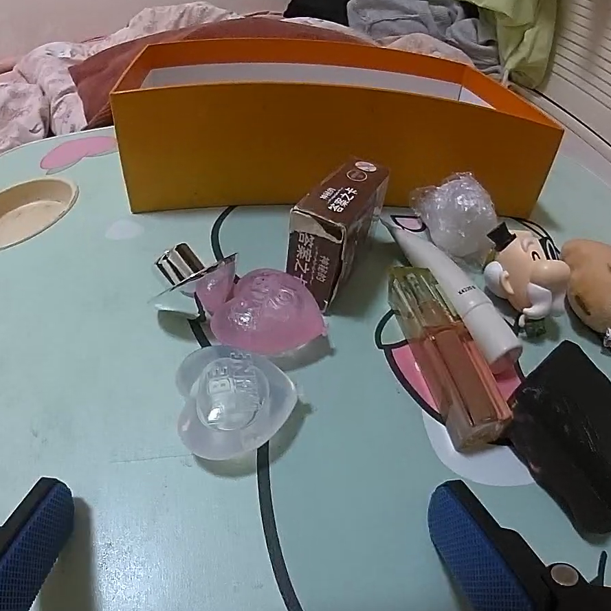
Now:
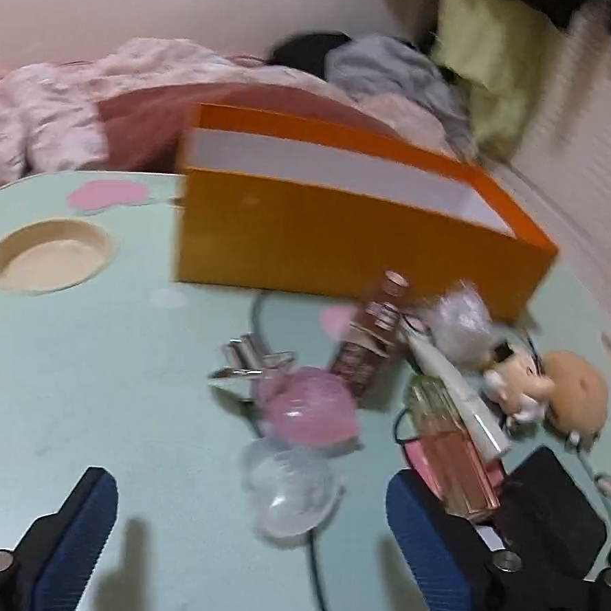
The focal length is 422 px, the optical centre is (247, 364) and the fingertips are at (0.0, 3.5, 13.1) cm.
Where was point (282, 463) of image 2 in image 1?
[220, 372]
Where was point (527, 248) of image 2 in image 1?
[517, 123]
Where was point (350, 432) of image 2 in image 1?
[312, 335]
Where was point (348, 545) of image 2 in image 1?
[309, 471]
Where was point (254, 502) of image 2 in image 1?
[194, 421]
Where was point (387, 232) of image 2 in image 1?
[355, 124]
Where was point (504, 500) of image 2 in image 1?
[523, 413]
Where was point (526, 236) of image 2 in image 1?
[514, 112]
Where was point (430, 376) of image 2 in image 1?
[416, 268]
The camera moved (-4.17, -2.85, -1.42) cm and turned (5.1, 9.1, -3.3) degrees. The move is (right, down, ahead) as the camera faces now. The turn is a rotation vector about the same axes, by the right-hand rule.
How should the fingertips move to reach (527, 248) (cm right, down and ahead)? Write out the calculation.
Match in image 1: (517, 123)
Lens distortion: too large to triangulate
Depth ≈ 20.8 cm
Right of the camera ≈ 17.0 cm
Down from the camera ≈ -7.1 cm
Offset = (right, down, depth) - fingertips = (17.0, -7.1, 20.8) - (0.0, 3.5, 13.1) = (17.0, -10.6, 7.7) cm
Between the fingers? no
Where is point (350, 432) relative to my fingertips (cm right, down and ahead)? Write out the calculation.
Match in image 1: (312, 335)
Lens distortion: small
Corrected for the turn = (312, 335) rotated by (-5.1, -9.1, 3.3) degrees = (245, 375)
Parallax in x = 245 - 350 = -105 px
Pixels from centre = 245 - 247 = -2 px
Depth = (focal length · move right - pixels from centre · move ahead) / parallax = (422 · (-4.17) - (-2) · (-1.42)) / (-105) = (-1759.74 - 2.84) / (-105) = -1762.58 / (-105) = 16.8 cm
Right of the camera = (x - centre x) · depth / focal length = (350 - 247) · 16.8 / 422 = 4.1 cm
Down from the camera = (y - centre y) · depth / focal length = (432 - 364) · 16.8 / 422 = 2.7 cm
Offset = (right, down, depth) - fingertips = (4.1, 2.7, 16.8) - (0.0, 3.5, 13.1) = (4.1, -0.8, 3.7) cm
Between the fingers? no
